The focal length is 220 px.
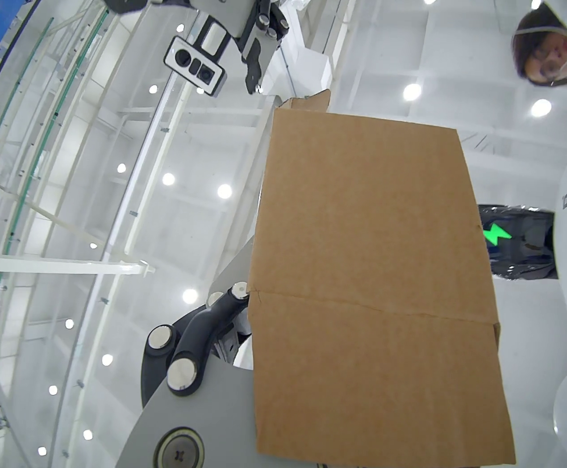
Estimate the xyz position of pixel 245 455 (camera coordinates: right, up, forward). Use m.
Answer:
(-0.009, -0.050, 0.046)

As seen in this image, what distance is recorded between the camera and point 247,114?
369.6cm

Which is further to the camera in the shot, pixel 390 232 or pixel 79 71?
pixel 79 71

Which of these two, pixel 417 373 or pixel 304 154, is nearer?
pixel 417 373

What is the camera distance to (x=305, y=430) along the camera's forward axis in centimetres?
4.7

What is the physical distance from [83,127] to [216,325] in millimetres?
5097

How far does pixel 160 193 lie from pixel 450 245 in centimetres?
451.7

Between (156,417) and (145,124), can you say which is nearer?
(156,417)

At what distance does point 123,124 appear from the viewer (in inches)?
145.67

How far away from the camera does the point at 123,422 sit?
340.8 cm

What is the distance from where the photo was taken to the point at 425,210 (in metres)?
0.073

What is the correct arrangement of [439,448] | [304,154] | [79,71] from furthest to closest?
[79,71] → [304,154] → [439,448]

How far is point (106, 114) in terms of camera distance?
3.494 m

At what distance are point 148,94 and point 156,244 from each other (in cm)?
279.9

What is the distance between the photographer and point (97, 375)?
353.4 cm

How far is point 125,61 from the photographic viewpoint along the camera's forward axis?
3.414m

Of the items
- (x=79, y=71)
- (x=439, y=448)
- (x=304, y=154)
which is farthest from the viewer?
(x=79, y=71)

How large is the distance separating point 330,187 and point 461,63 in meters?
4.329

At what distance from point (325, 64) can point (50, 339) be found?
665.9 centimetres

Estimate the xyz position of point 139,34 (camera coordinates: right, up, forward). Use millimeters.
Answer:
(-2617, 3627, 3394)

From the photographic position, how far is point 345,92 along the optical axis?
335.0 cm

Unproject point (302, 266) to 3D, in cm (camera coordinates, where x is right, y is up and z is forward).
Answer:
(0.4, -0.9, 6.1)

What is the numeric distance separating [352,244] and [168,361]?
6.8 centimetres
